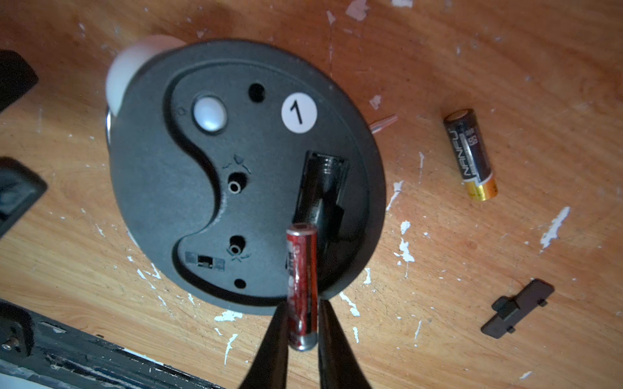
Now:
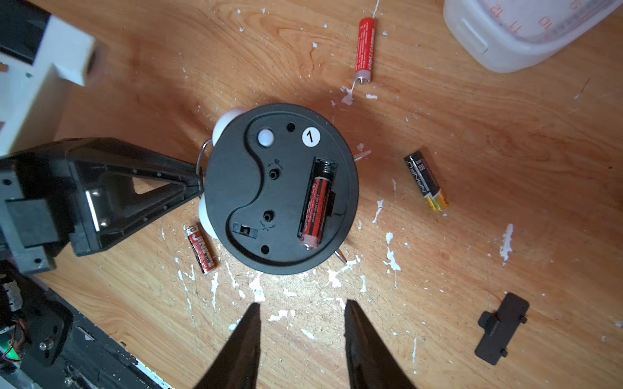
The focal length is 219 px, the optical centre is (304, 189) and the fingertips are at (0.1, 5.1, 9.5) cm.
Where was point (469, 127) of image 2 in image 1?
[560, 64]
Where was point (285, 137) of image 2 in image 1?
[248, 113]
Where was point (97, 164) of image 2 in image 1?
out of view
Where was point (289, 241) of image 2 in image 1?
[273, 273]
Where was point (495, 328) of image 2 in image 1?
[509, 311]
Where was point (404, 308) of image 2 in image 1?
[412, 296]
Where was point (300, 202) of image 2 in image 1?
[286, 224]
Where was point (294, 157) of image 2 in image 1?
[269, 151]
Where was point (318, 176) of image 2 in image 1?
[315, 184]
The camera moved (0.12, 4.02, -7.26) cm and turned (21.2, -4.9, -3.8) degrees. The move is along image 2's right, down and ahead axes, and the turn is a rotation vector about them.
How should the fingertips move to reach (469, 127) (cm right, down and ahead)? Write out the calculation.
Same point in image 1: (560, 64)
Lens distortion: small
Corrected for the turn = (560, 64) rotated by (-21.2, 4.9, 3.8) degrees = (578, 165)
Disparity in x = 578 - 469 = 109 px
Pixels from centre = 578 - 304 = 274 px
Depth = (focal length · move right - pixels from centre · move ahead) / disparity = (219 · 0.12 - 274 · (-7.26)) / 109 = (26.28 - (-1989.24)) / 109 = 2015.52 / 109 = 18.5 cm
Right of the camera ≈ 14.0 cm
Down from the camera ≈ -5.0 cm
From the fingertips = (right, down, depth) - fingertips = (14.0, -5.0, 18.5) - (0.1, 5.1, 9.5) = (13.9, -10.1, 9.0) cm
Between the fingers? no
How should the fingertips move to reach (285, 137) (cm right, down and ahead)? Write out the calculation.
Same point in image 1: (248, 113)
Lens distortion: small
Corrected for the turn = (248, 113) rotated by (-21.2, 4.9, 3.8) degrees = (272, 195)
Disparity in y = 195 - 137 = 58 px
Pixels from centre = 195 - 189 = 6 px
Depth = (focal length · move down - pixels from centre · move ahead) / disparity = (219 · 4.02 - 6 · (-7.26)) / 58 = (880.38 - (-43.56)) / 58 = 923.94 / 58 = 15.9 cm
Right of the camera ≈ -1.4 cm
Down from the camera ≈ -3.6 cm
From the fingertips = (right, down, depth) - fingertips = (-1.4, -3.6, 15.9) - (0.1, 5.1, 9.5) = (-1.5, -8.7, 6.4) cm
Between the fingers? no
